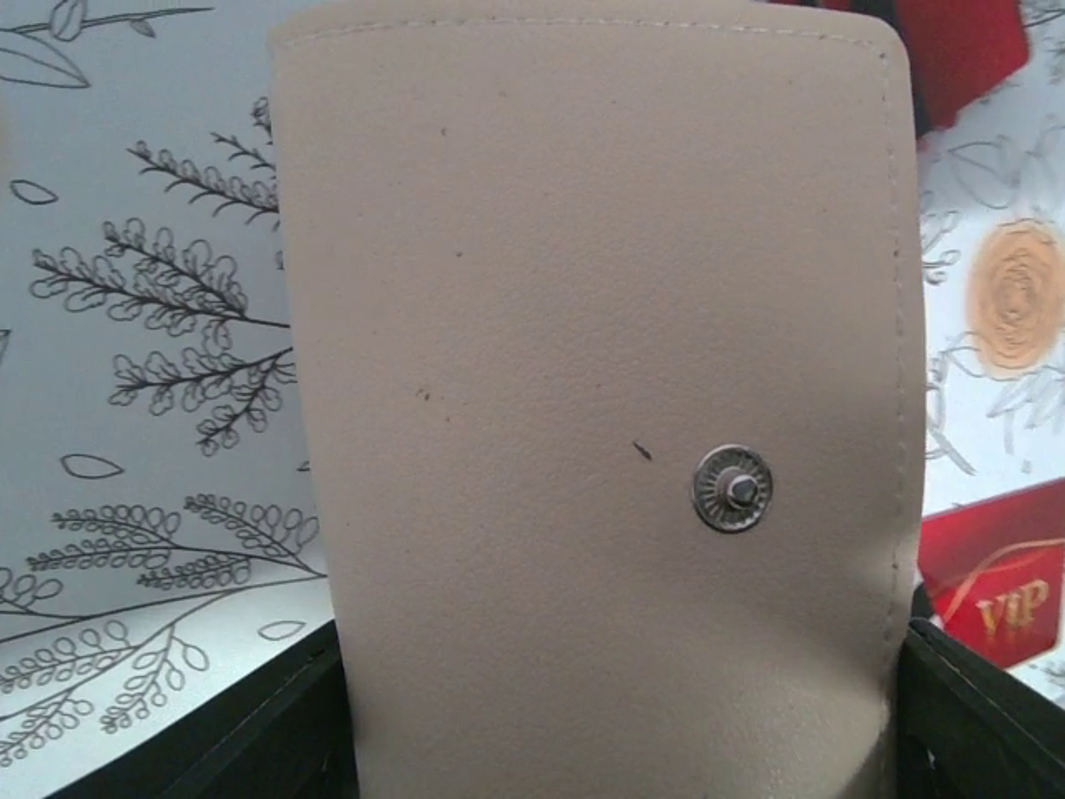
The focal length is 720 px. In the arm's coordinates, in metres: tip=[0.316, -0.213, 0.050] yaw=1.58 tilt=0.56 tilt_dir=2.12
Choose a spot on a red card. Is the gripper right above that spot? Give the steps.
Red card: pixel (995, 541)
Going straight down, the gripper lands at: (632, 657)
Offset right in the image ≈ 0.133 m
Offset up in the image ≈ -0.022 m (measured in the arm's xy plane; from this camera angle, the point appears above the landing spot)
Image right, in the arm's axes = (cos(yaw), sin(yaw)) = (cos(1.58), sin(1.58)) = (-0.009, 1.000)
Image up, in the arm's axes = (-sin(yaw), cos(yaw)) = (-1.000, -0.009)
Move = offset right × image right + offset up × image up = 0.133 × (-0.009, 1.000) + (-0.022) × (-1.000, -0.009) = (0.021, 0.133) m
New position = tip + move = (0.316, -0.213) + (0.021, 0.133) = (0.337, -0.080) m
Distance to move = √(0.021² + 0.133²) = 0.135 m
Lined up (within 0.02 m)? 0.135 ≥ 0.02, so no
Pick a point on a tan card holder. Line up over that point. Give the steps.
Tan card holder: pixel (603, 233)
Going straight down, the gripper lands at: (632, 657)
Offset right in the image ≈ -0.010 m
Offset up in the image ≈ 0.053 m
Image right, in the arm's axes = (cos(yaw), sin(yaw)) = (cos(1.58), sin(1.58)) = (-0.009, 1.000)
Image up, in the arm's axes = (-sin(yaw), cos(yaw)) = (-1.000, -0.009)
Move = offset right × image right + offset up × image up = -0.010 × (-0.009, 1.000) + 0.053 × (-1.000, -0.009) = (-0.053, -0.010) m
New position = tip + move = (0.316, -0.213) + (-0.053, -0.010) = (0.263, -0.223) m
Distance to move = √((-0.053)² + (-0.010)²) = 0.054 m
Lined up before moving (within 0.02 m)? 0.054 ≥ 0.02, so no
